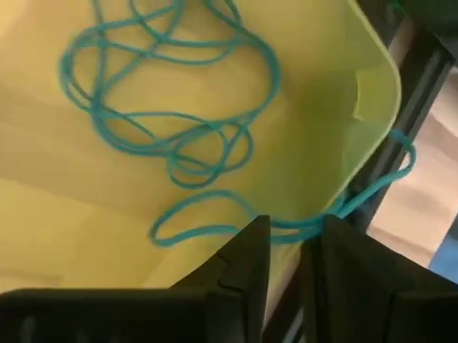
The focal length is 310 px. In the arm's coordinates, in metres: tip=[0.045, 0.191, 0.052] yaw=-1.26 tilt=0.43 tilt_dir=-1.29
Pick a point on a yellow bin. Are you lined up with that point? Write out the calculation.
Yellow bin: at (66, 198)
Spot straight below the gripper: (233, 165)
Offset right in the picture ~ -0.079 m
Offset up in the picture ~ -0.005 m
Picture right, in the arm's axes = (cos(yaw), sin(yaw)) = (cos(-1.26), sin(-1.26)) = (0.306, -0.952)
Picture up, in the arm's axes = (-sin(yaw), cos(yaw)) = (0.952, 0.306)
Move = offset right * picture right + offset up * picture up = -0.079 * (0.306, -0.952) + (-0.005) * (0.952, 0.306) = (-0.029, 0.074) m
New position = tip + move = (0.045, 0.191) + (-0.029, 0.074) = (0.016, 0.265) m
Length of the move = sqrt((-0.029)**2 + 0.074**2) = 0.079 m
Lined up (within 0.02 m)? 0.079 >= 0.02, so no
